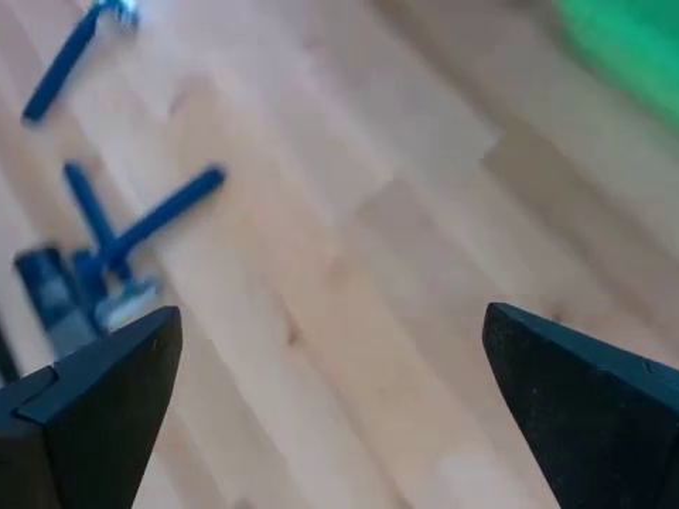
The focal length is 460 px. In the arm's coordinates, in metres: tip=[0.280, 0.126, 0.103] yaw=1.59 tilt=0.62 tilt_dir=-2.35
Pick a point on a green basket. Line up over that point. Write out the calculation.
Green basket: pixel (675, 65)
Spot straight below the gripper: (434, 308)
Offset right in the image ≈ 0.080 m
Offset up in the image ≈ 0.075 m
Image right, in the arm's axes = (cos(yaw), sin(yaw)) = (cos(1.59), sin(1.59)) = (-0.019, 1.000)
Image up, in the arm's axes = (-sin(yaw), cos(yaw)) = (-1.000, -0.019)
Move = offset right × image right + offset up × image up = 0.080 × (-0.019, 1.000) + 0.075 × (-1.000, -0.019) = (-0.077, 0.079) m
Goal = tip + move = (0.280, 0.126) + (-0.077, 0.079) = (0.203, 0.205) m
Length of the move = √((-0.077)² + 0.079²) = 0.110 m
Lined up before the move (within 0.02 m)? 0.110 ≥ 0.02, so no
